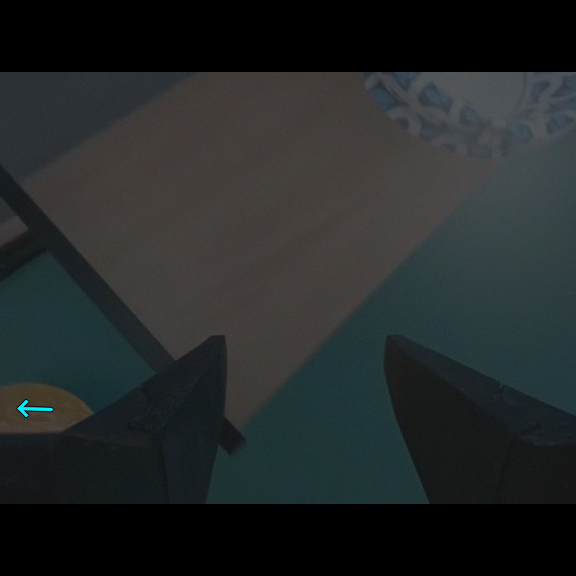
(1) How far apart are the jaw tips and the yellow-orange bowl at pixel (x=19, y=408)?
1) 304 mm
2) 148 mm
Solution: 1) 304 mm
